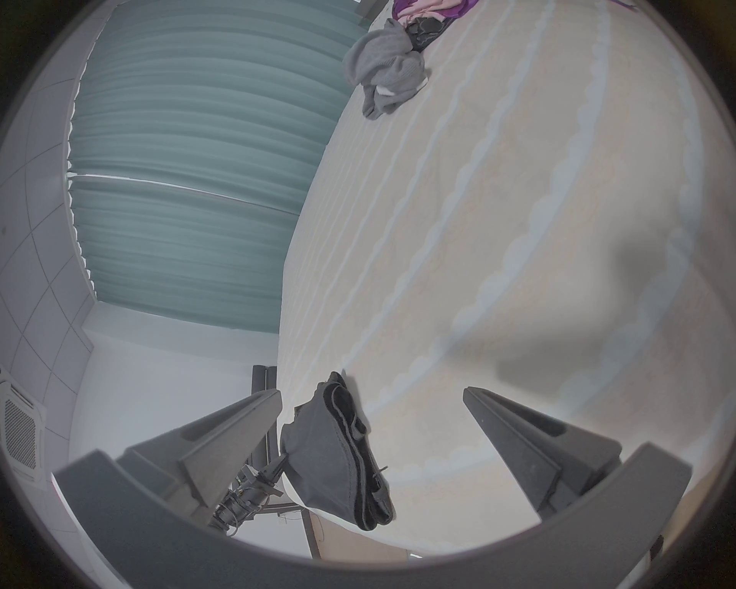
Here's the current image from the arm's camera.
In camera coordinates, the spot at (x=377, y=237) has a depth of 256 mm.
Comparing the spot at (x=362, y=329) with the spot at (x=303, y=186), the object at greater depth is the spot at (x=303, y=186).
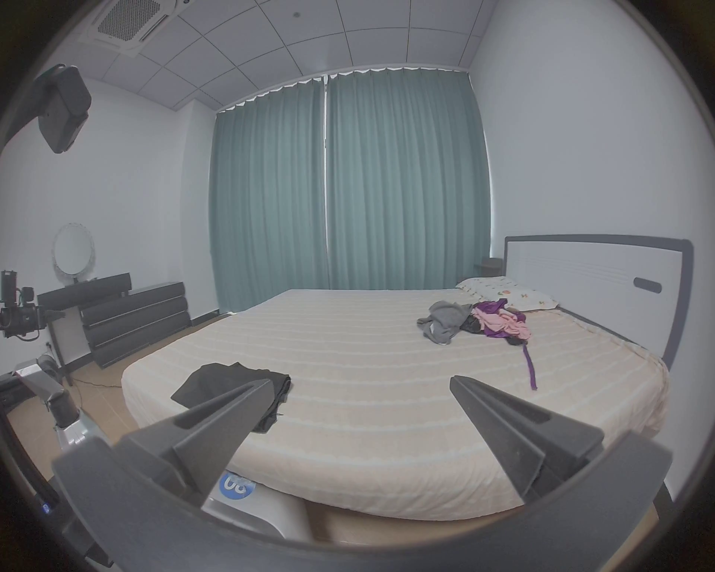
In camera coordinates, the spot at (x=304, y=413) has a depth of 383 mm.
